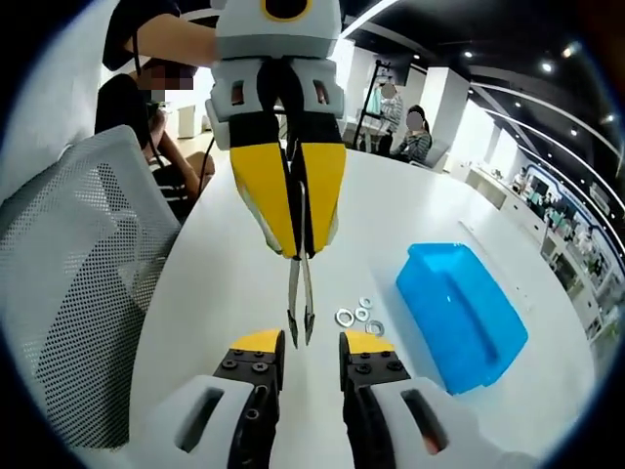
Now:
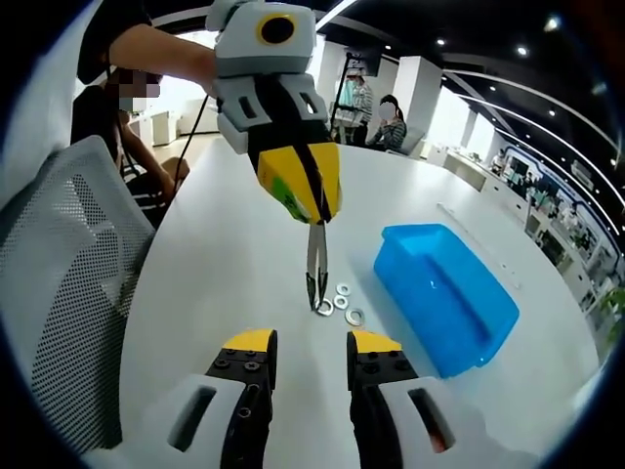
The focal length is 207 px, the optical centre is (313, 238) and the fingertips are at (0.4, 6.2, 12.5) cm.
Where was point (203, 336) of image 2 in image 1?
[218, 339]
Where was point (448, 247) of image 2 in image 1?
[467, 266]
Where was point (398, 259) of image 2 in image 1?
[420, 275]
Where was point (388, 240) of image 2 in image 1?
[412, 257]
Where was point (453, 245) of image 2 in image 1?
[471, 264]
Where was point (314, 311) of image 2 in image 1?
[335, 321]
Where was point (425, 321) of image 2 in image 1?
[439, 338]
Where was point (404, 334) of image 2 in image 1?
[419, 349]
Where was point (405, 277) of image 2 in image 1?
[425, 293]
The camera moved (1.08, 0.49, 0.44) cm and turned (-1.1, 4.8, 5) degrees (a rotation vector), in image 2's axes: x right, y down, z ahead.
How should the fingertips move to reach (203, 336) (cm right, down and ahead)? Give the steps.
In image 1: (218, 339)
Lens distortion: too large to triangulate
Depth: about 13.4 cm
Right of the camera: about -8.7 cm
Down from the camera: about 7.8 cm
Offset = (right, down, depth) - fingertips = (-8.7, 7.8, 13.4) - (0.4, 6.2, 12.5) = (-9.1, 1.6, 0.9) cm
Between the fingers? no
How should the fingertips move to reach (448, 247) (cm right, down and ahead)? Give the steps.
In image 1: (467, 266)
Lens distortion: too large to triangulate
Depth: about 23.5 cm
Right of the camera: about 18.2 cm
Down from the camera: about 1.2 cm
Offset = (right, down, depth) - fingertips = (18.2, 1.2, 23.5) - (0.4, 6.2, 12.5) = (17.8, -5.0, 11.0) cm
Between the fingers? no
